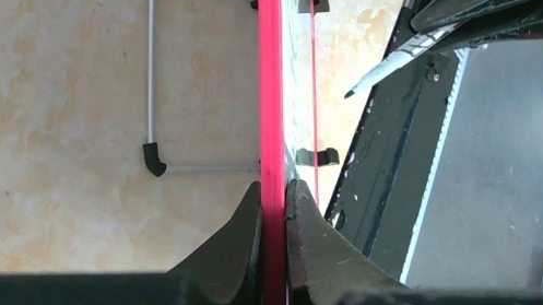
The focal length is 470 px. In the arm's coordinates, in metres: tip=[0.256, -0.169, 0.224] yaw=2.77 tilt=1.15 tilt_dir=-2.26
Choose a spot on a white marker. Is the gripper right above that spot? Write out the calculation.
White marker: at (418, 44)
Spot straight below the gripper: (100, 205)
Error right in the picture ≈ 0.126 m
Error up in the picture ≈ 0.089 m
Picture right, in the arm's axes = (cos(yaw), sin(yaw)) = (cos(2.77), sin(2.77)) = (-0.932, 0.363)
Picture up, in the arm's axes = (-sin(yaw), cos(yaw)) = (-0.363, -0.932)
Move = error right · picture right + error up · picture up = 0.126 · (-0.932, 0.363) + 0.089 · (-0.363, -0.932) = (-0.150, -0.037) m
Goal = tip + move = (0.256, -0.169) + (-0.150, -0.037) = (0.106, -0.206) m
Length of the move = √((-0.150)² + (-0.037)²) = 0.154 m
Lined up (within 0.02 m)? 0.154 ≥ 0.02, so no
